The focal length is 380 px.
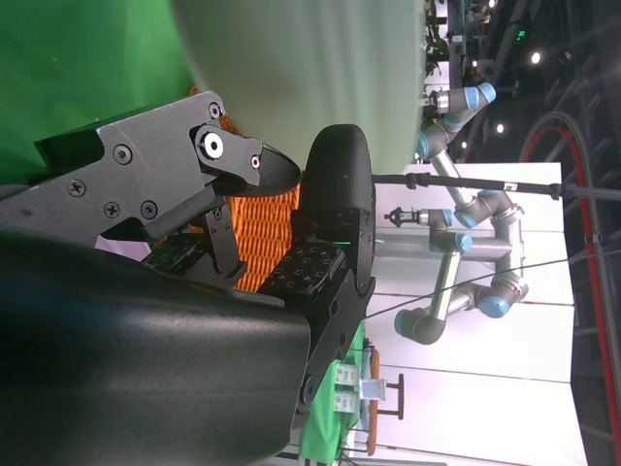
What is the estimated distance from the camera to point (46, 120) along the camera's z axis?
225 mm

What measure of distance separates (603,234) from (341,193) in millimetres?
4430

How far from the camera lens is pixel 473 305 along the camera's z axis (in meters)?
1.683

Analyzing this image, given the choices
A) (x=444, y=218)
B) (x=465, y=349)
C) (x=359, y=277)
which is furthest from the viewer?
(x=465, y=349)

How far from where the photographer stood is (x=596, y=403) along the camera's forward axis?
3.516m

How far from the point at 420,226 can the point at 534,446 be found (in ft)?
3.646

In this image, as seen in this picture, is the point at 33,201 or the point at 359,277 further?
the point at 359,277

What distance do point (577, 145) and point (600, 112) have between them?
42.9 centimetres

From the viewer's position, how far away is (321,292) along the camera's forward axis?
13.2 cm

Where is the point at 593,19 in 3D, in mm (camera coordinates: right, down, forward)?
(2767, -2115, 3727)

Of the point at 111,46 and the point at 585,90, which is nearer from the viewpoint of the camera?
the point at 111,46

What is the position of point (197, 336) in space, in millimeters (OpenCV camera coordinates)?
(-23, 20, 74)

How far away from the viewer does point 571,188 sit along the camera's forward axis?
87.8cm

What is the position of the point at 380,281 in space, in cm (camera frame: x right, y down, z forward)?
(34.3, 25.5, 198.4)

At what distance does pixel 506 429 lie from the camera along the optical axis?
1.700 metres

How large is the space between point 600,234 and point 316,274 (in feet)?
14.549

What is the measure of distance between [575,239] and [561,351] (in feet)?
8.982

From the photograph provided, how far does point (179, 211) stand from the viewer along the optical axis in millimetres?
112

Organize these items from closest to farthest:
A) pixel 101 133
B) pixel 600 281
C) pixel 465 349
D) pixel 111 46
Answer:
pixel 101 133 < pixel 111 46 < pixel 465 349 < pixel 600 281

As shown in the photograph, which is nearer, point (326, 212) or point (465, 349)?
point (326, 212)

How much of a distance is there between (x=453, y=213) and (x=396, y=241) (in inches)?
12.48

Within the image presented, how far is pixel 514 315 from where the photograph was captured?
1.842 meters

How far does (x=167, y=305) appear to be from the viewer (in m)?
0.071
